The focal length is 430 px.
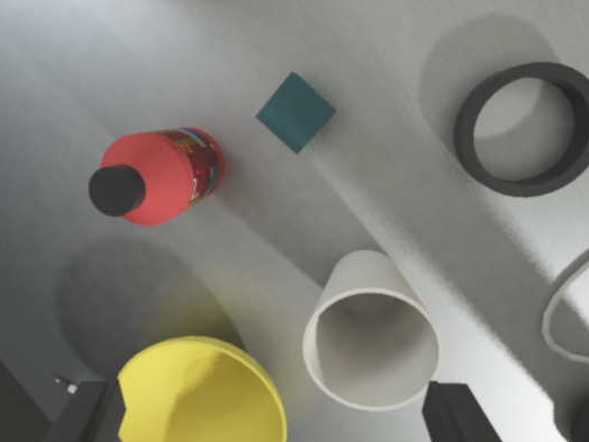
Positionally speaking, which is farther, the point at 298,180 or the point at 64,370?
the point at 64,370

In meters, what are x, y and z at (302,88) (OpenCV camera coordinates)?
(0.006, -0.093, 0.304)

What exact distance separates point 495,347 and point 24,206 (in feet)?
1.479

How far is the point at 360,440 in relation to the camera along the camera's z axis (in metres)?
0.421

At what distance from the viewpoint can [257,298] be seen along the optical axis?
0.396 meters

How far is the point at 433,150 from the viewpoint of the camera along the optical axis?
1.128 ft

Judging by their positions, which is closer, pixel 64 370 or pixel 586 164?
pixel 586 164

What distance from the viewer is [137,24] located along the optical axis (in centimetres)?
34.7

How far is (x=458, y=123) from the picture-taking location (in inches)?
12.80

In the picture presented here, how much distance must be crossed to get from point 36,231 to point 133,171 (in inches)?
8.76

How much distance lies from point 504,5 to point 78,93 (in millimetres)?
344

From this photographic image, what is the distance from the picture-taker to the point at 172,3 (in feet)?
1.115

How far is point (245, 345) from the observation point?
1.346 ft

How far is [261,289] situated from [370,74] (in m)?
0.205

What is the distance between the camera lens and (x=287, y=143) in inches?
12.42

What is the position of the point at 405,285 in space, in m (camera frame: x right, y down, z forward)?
(0.074, 0.044, 0.291)

